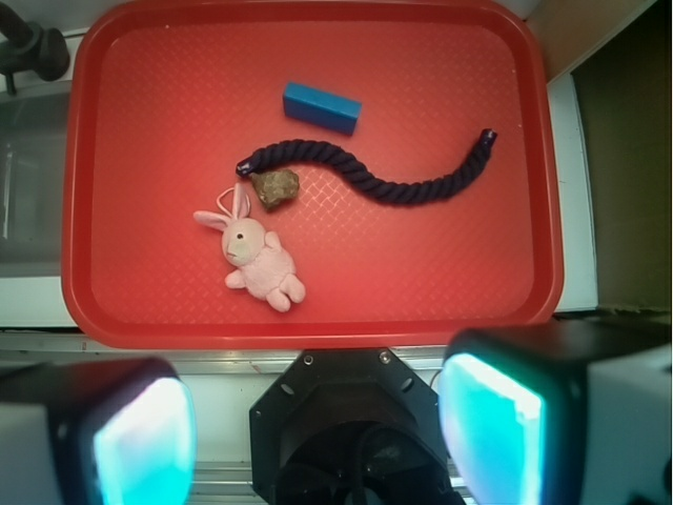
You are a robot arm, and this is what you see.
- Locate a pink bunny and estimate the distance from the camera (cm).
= (x=256, y=253), 25.4 cm
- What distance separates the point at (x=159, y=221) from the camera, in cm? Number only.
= 28.4
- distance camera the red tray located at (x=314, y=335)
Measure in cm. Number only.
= 26.7
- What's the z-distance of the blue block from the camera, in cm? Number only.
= 26.6
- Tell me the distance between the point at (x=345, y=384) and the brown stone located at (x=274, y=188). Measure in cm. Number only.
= 15.8
